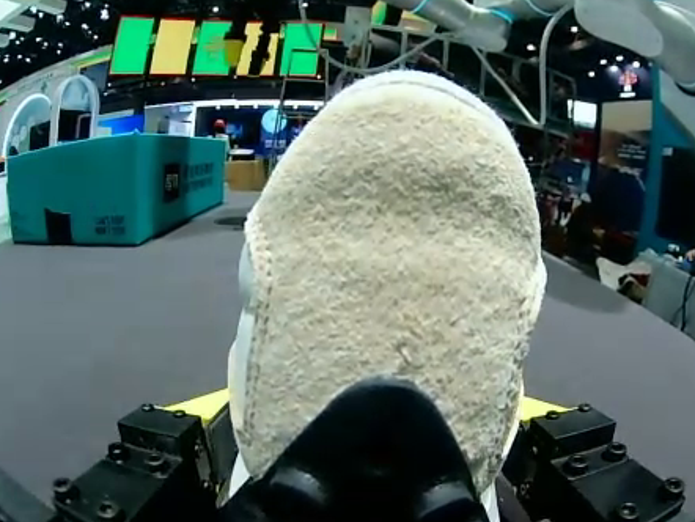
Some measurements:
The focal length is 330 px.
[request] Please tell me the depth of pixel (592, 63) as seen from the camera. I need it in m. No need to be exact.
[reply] 2.6 m.
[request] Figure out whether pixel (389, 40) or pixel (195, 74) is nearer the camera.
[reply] Pixel (389, 40).
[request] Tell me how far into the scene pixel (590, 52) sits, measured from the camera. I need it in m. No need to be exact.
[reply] 2.6 m.
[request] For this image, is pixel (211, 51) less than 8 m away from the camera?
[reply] Yes.
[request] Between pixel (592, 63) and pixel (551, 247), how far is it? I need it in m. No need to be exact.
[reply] 2.4 m.
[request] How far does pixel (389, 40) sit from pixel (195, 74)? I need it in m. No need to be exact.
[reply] 4.1 m.
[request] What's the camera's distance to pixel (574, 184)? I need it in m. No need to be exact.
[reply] 3.1 m.
